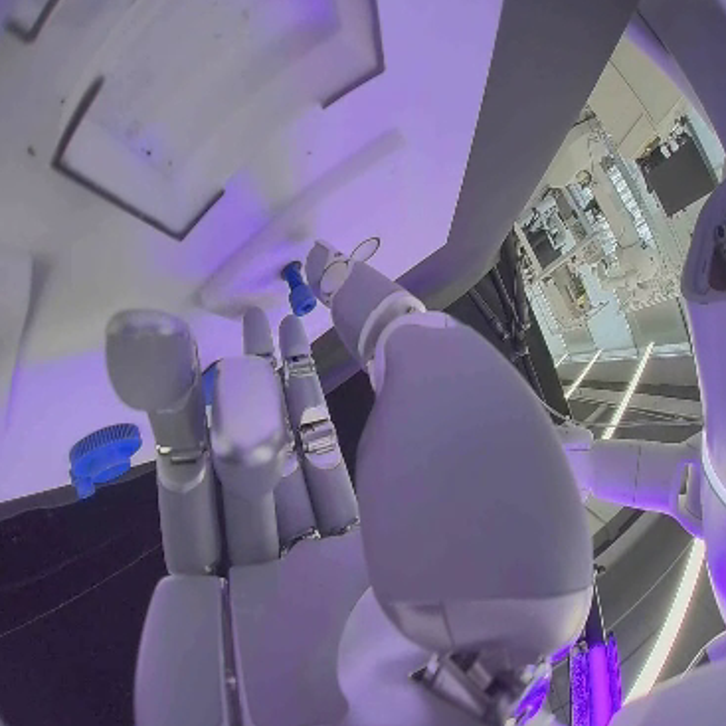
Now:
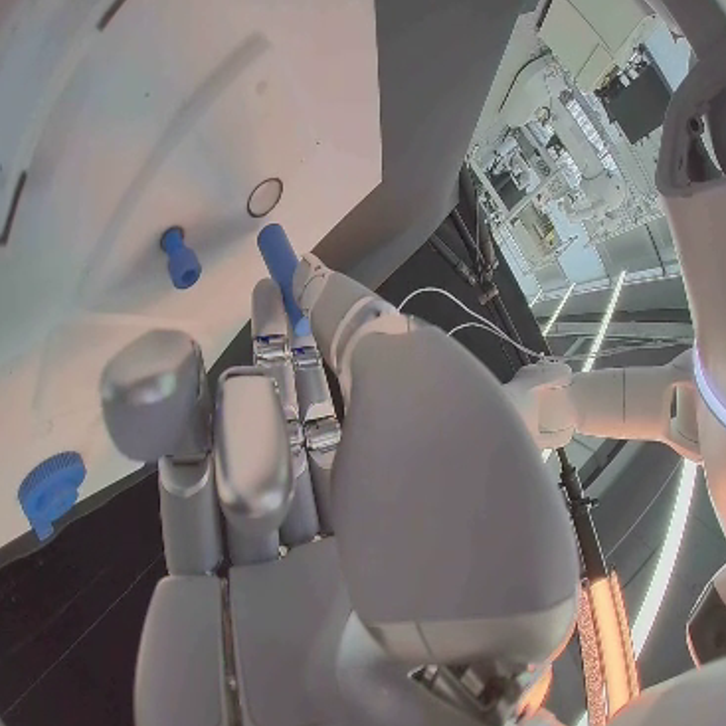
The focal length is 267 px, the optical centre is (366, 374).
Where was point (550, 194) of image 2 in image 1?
[585, 258]
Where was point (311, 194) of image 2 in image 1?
[394, 249]
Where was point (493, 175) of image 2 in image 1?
[530, 231]
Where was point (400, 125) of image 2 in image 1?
[472, 200]
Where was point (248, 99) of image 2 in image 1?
[378, 171]
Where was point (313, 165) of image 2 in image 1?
[403, 226]
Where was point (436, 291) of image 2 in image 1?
hidden
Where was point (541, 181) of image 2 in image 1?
[576, 243]
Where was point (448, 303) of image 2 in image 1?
hidden
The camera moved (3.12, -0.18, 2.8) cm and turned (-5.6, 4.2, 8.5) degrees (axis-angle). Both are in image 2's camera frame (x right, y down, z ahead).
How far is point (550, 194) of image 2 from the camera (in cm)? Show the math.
In image 1: (585, 258)
Lens distortion: too large to triangulate
Depth ≈ 260.2 cm
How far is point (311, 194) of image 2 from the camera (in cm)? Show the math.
In image 1: (394, 249)
Lens distortion: too large to triangulate
Depth ≈ 16.1 cm
